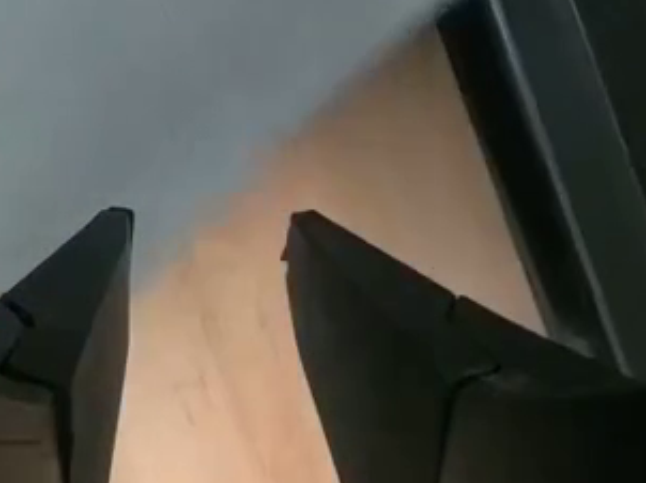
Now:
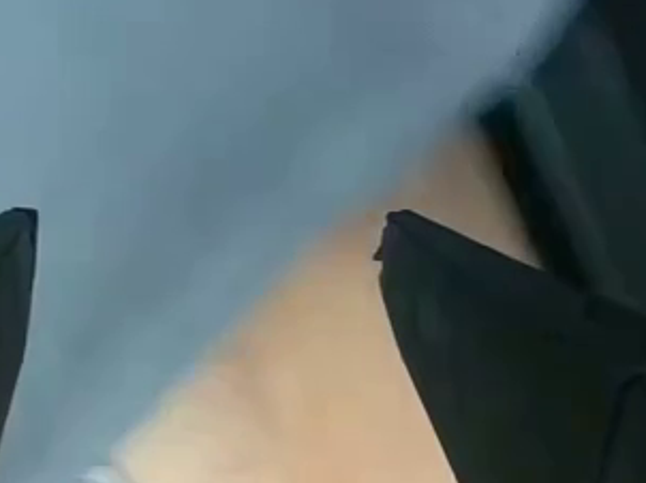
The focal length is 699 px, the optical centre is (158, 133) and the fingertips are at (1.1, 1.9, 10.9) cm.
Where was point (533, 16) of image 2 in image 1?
out of view
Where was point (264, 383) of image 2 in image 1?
[207, 292]
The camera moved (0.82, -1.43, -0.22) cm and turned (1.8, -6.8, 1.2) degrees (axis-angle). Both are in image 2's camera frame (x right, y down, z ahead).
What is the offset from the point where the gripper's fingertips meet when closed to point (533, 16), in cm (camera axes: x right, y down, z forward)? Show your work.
In image 1: out of view, so can't triangulate
Estimated depth: about 10.4 cm
Right of the camera = (x - centre x) * depth / focal length = (533 - 158) * 10.4 / 699 = 5.6 cm
Down from the camera = (y - centre y) * depth / focal length = (16 - 133) * 10.4 / 699 = -1.7 cm
Offset = (right, down, depth) - fingertips = (5.6, -1.7, 10.4) - (1.1, 1.9, 10.9) = (4.5, -3.6, -0.5) cm
Would closing now pinch that exact spot? no
